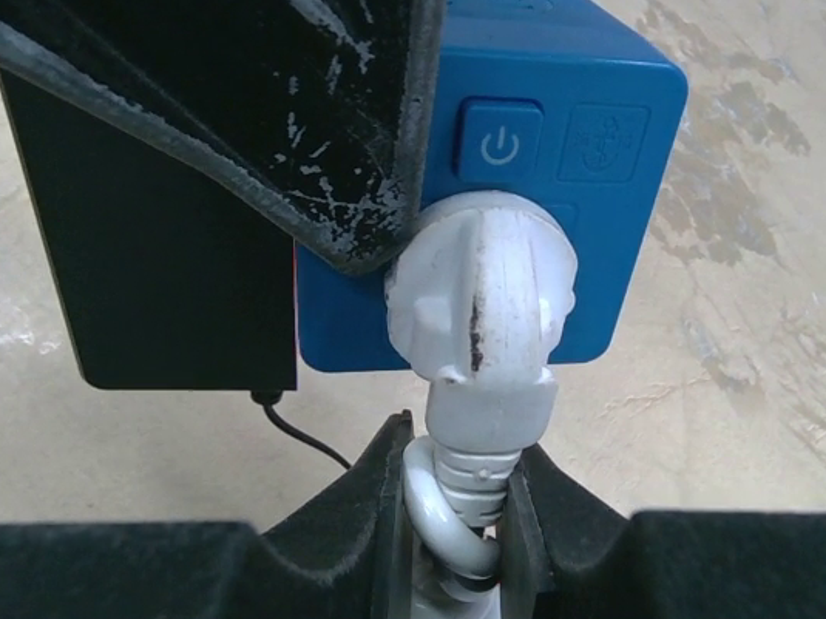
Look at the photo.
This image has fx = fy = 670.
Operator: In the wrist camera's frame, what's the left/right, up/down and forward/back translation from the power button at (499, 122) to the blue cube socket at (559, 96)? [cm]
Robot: right by 0.9, then up by 0.4, then forward by 0.0
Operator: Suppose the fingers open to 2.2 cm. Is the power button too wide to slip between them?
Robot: no
